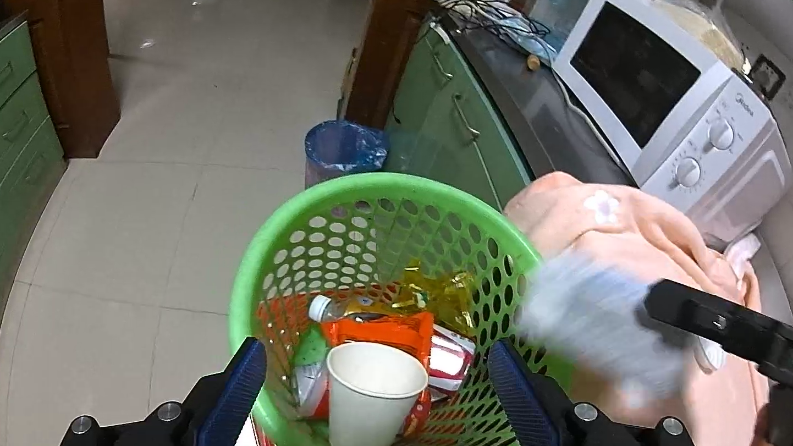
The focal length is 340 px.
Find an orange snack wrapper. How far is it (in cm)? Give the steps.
Position in the image: (384, 332)
Edges: (320, 326), (431, 343)
Apparent span = √((431 − 320)² + (343 − 326)²) = 112 px
True span ≈ 9.7 cm
Depth = focal length × true span ÷ apparent span = 340 × 9.7 ÷ 112 = 29.4 cm
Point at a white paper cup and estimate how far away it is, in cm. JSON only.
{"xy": [373, 401], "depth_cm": 21.1}
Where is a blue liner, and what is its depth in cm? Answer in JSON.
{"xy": [345, 153], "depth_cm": 112.9}
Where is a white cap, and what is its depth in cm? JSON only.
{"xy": [323, 307], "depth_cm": 35.2}
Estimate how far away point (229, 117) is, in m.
1.333
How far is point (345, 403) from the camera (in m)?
0.217
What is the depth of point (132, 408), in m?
0.659
